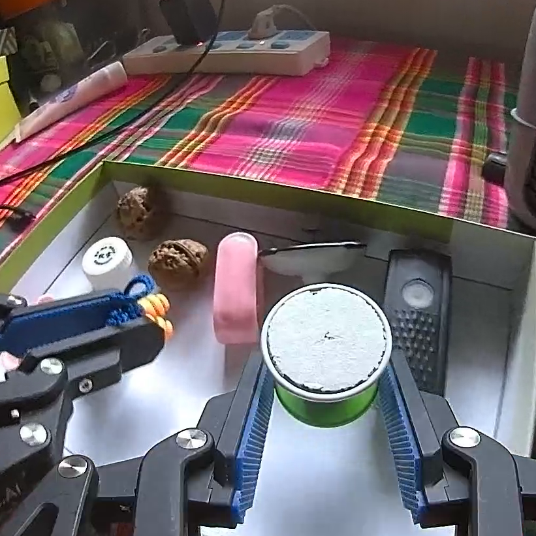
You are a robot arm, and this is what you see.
Operator: With y measured upward from the image's bottom edge, which of the pale grey lid or the white power strip comes first when sorting by y descending?
Robot: the white power strip
Operator: Project the centers of the white power strip and the black remote onto the image's horizontal axis. Which end of the resulting interval, right or left, comes from the black remote?
Robot: right
Operator: Because of the black remote, which side of the frame is the risky lane, left or right?
Robot: right
Operator: In standard image pixel coordinates, would the check x(the pale grey lid) > x(the white power strip) pass?
Robot: yes
Operator: When painting this scene from back to front, would the pale grey lid be painted before the white power strip?
Robot: no
